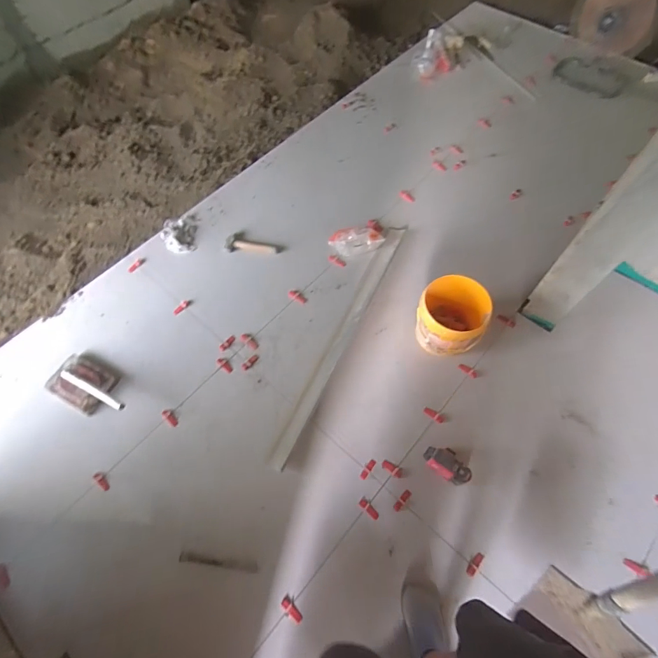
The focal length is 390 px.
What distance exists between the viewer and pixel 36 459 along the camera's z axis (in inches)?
54.36

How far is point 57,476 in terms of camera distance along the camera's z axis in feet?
4.415

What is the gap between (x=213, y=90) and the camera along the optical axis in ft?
7.487

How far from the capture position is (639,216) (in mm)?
1090

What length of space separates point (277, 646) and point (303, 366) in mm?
861

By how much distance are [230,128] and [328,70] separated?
0.757m

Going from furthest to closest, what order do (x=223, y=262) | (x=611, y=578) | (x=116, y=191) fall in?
1. (x=116, y=191)
2. (x=223, y=262)
3. (x=611, y=578)

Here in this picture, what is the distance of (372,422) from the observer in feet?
4.666

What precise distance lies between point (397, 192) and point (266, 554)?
1634 millimetres

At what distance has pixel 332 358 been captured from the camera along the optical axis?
4.964ft

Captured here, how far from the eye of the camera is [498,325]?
1.503 m

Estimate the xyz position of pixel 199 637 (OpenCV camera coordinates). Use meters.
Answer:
(-0.379, 0.902, 1.142)

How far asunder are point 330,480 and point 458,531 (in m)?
0.436

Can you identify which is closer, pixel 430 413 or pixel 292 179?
pixel 430 413

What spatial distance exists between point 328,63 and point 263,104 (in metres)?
0.510

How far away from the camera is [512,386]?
144.1 centimetres

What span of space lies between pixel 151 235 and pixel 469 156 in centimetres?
162.0

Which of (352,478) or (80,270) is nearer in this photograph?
(352,478)

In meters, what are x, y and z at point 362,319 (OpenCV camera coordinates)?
(0.137, -0.038, 1.596)

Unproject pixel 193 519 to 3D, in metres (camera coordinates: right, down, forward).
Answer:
(-0.448, 0.631, 1.291)

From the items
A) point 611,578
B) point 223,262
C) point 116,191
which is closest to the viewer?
point 611,578

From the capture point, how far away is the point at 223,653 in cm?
112.9

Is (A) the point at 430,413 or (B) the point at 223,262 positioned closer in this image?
(A) the point at 430,413
